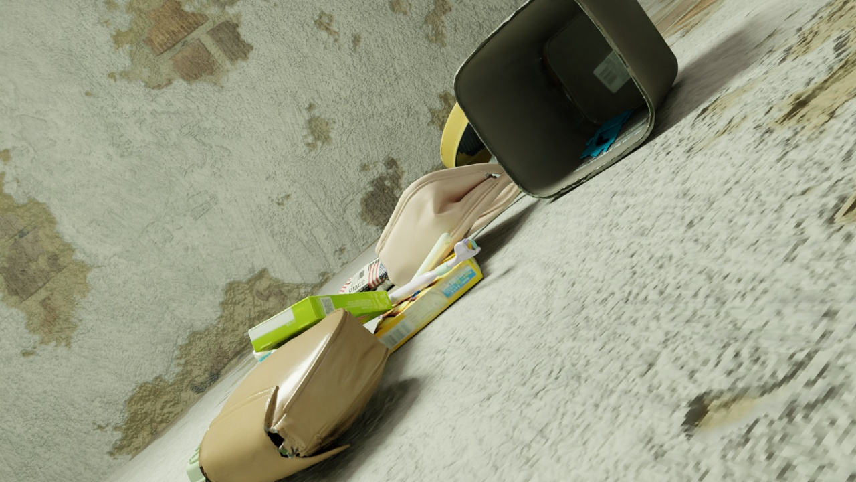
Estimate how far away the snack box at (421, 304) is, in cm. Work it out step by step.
Edges: (379, 341), (477, 262)
Actual size ≈ 14.6 cm
Size in the image = √((477 − 379)² + (341 − 262)²) = 126 px
Focal length ≈ 610 px
Distance from the camera = focal length × actual size ÷ size in the image = 610 × 14.6 ÷ 126 = 70.7 cm
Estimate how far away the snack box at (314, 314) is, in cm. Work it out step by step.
Edges: (248, 335), (388, 294)
Actual size ≈ 15.8 cm
Size in the image = √((388 − 248)² + (335 − 294)²) = 146 px
Distance from the camera = focal length × actual size ÷ size in the image = 610 × 15.8 ÷ 146 = 66.0 cm
